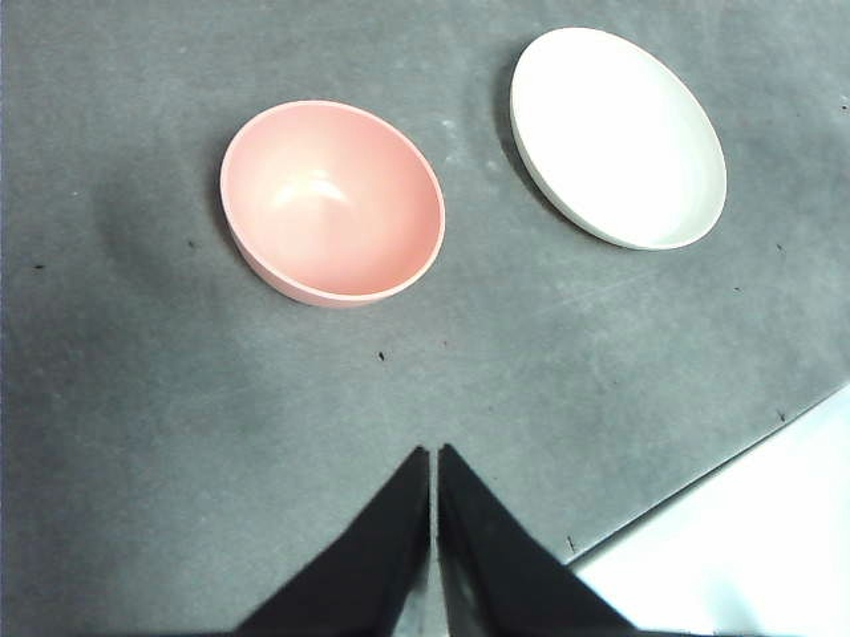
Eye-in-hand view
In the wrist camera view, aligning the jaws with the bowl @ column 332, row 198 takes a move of 0.06 m left and 0.01 m up.
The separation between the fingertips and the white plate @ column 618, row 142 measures 0.44 m.
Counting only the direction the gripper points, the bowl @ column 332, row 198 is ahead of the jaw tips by 0.27 m.
